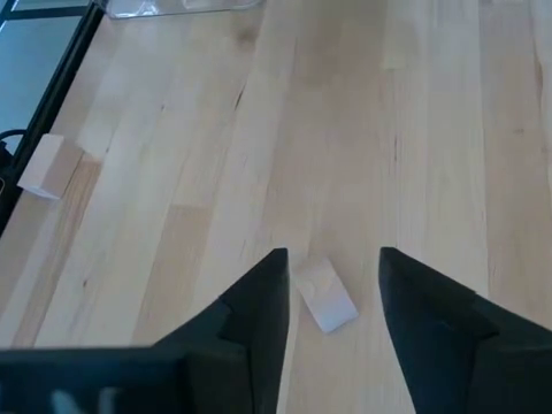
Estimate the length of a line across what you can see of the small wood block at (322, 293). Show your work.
Actual size ≈ 3.1 cm
Edges: (305, 303), (342, 283)
Apparent size = √((342 − 305)² + (303 − 283)²) = 42 px
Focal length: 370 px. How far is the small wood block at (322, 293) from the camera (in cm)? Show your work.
Depth = focal length × actual size ÷ apparent size = 370 × 3.1 ÷ 42 = 27.3 cm
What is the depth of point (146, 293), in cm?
33.5
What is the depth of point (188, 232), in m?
0.350
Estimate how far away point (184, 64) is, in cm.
43.9
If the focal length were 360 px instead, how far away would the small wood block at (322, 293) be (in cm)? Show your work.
Depth = focal length × actual size ÷ apparent size = 360 × 3.1 ÷ 42 = 26.6 cm
